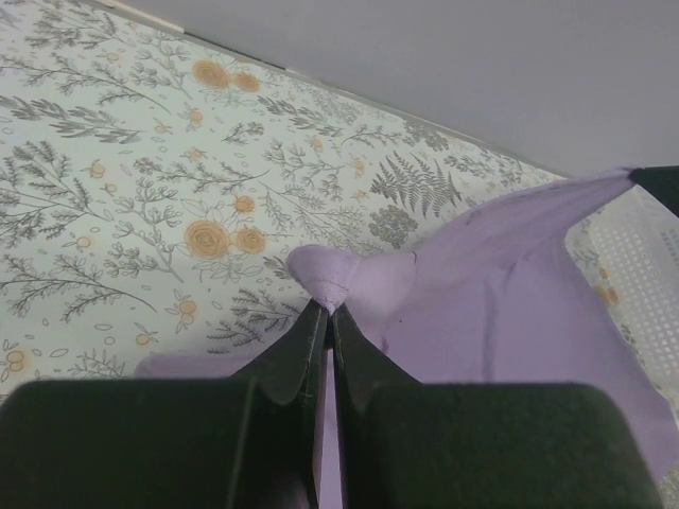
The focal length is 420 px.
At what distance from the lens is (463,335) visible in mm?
473

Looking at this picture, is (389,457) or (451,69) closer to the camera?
(389,457)

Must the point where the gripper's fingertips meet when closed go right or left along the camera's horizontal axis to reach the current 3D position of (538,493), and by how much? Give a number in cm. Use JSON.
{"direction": "right", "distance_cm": 1.6}

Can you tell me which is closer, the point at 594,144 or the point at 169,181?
the point at 169,181

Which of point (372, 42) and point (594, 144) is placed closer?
point (372, 42)

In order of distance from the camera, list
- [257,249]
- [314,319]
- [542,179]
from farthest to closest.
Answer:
[542,179] → [257,249] → [314,319]

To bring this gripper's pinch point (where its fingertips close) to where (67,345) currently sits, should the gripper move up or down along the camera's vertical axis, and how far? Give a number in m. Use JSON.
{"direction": "down", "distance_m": 0.043}

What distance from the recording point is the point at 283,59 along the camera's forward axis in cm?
53.1

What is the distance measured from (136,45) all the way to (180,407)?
0.49 metres

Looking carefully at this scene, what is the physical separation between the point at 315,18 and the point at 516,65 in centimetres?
28.6

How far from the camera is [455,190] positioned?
0.58m

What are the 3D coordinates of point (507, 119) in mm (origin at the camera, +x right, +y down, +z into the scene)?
(282, -223, 661)

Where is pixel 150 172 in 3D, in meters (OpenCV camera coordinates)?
(-0.163, -0.077, 0.372)

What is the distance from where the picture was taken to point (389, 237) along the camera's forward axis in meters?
0.48

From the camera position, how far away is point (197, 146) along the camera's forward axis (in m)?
0.41

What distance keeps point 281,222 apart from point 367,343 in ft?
1.07

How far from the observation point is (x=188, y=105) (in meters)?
0.42

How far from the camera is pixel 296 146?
1.539 ft

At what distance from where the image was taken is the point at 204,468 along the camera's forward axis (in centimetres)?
3.0

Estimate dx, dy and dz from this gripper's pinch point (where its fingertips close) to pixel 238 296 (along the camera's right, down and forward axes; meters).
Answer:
(-0.080, 0.015, 0.215)

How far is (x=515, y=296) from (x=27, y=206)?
53.5cm

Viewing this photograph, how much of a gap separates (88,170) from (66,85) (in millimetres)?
90

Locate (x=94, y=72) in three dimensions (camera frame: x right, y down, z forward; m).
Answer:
(-0.222, -0.174, 0.386)

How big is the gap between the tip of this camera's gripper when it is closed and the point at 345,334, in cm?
4.3

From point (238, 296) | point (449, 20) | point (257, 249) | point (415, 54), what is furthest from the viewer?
point (415, 54)

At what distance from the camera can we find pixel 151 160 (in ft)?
1.24

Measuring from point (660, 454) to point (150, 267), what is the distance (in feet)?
2.24
